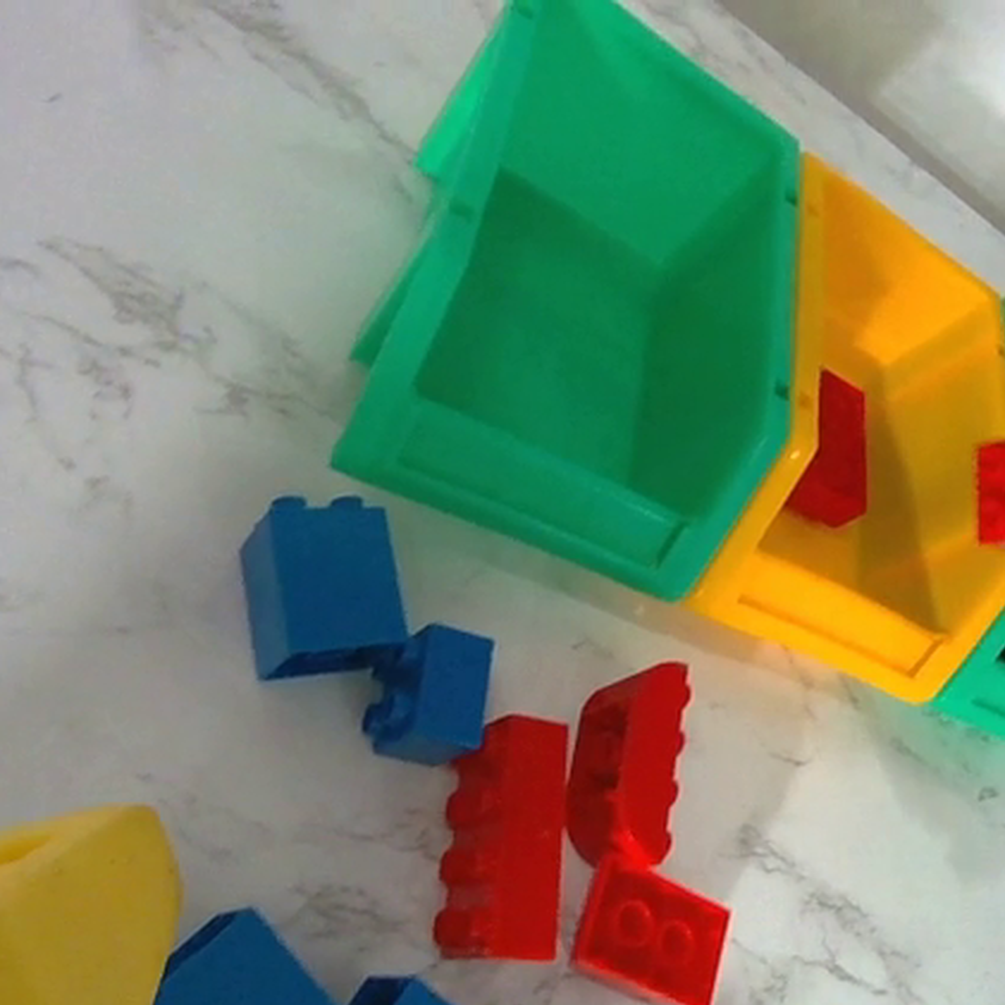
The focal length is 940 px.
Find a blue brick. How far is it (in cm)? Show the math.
Location: (321, 578)
Opposite edges: (312, 508), (334, 671)
Apparent span = √((334 − 312)² + (671 − 508)²) = 164 px
Actual span ≈ 4.5 cm
Distance from the camera = focal length × actual span / apparent span = 940 × 4.5 / 164 = 25.8 cm
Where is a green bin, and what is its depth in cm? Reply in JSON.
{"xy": [576, 352], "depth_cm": 35.9}
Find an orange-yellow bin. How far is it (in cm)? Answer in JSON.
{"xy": [932, 335], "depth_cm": 42.2}
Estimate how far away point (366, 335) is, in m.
0.287
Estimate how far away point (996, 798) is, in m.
0.420
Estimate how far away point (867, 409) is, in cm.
44.1
